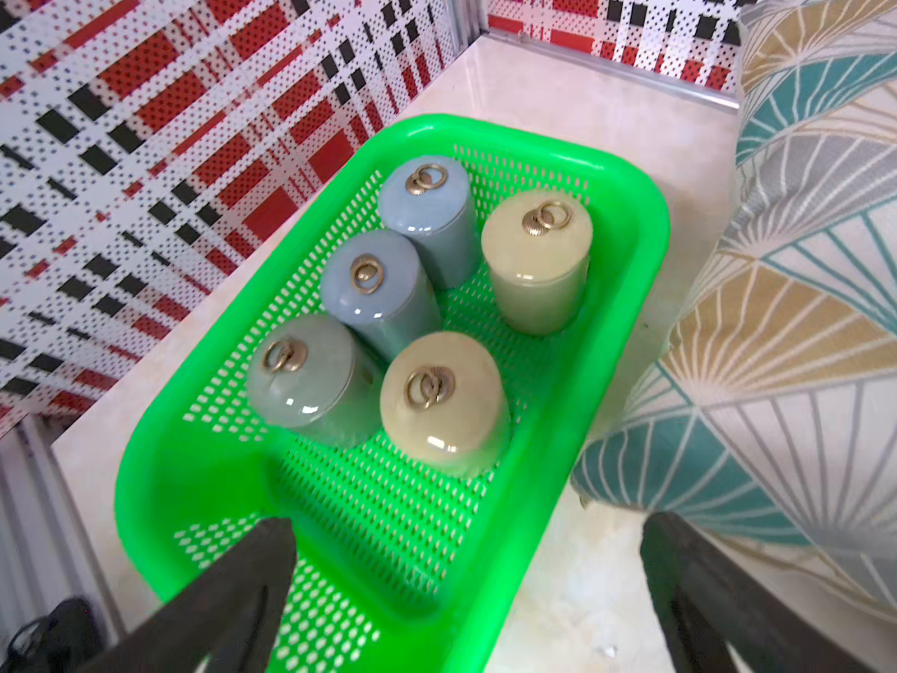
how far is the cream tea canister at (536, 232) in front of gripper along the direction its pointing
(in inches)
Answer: 7.9 inches
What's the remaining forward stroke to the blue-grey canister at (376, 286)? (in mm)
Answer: 196 millimetres
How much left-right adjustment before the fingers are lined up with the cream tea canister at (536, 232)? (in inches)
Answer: 2.0 inches to the right
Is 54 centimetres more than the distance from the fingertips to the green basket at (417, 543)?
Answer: yes
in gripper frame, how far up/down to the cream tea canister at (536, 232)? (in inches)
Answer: 1.1 inches up
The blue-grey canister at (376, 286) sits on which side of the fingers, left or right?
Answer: left
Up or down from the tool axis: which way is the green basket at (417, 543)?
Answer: down
